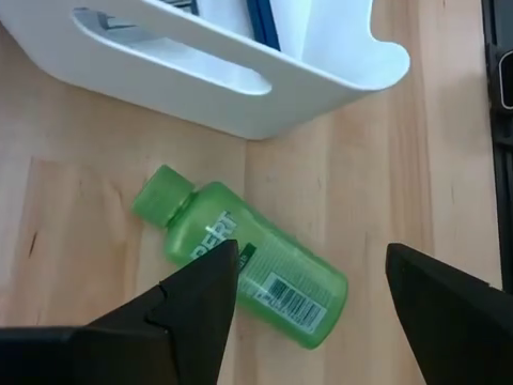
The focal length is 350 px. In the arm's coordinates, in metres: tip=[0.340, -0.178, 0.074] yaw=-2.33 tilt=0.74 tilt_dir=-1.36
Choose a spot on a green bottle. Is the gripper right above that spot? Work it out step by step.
Green bottle: at (292, 288)
Spot straight below the gripper: (272, 261)
Offset right in the picture ≈ 0.010 m
Offset up in the picture ≈ -0.010 m
Picture right, in the arm's axes = (cos(yaw), sin(yaw)) = (cos(-2.33), sin(-2.33)) = (-0.688, -0.725)
Picture up, in the arm's axes = (-sin(yaw), cos(yaw)) = (0.725, -0.688)
Move = offset right × picture right + offset up × picture up = 0.010 × (-0.688, -0.725) + (-0.010) × (0.725, -0.688) = (-0.014, 0.000) m
New position = tip + move = (0.340, -0.178) + (-0.014, 0.000) = (0.326, -0.178) m
Length of the move = √((-0.014)² + 0.000²) = 0.014 m
Lined up (within 0.02 m)? 0.014 < 0.02, so yes
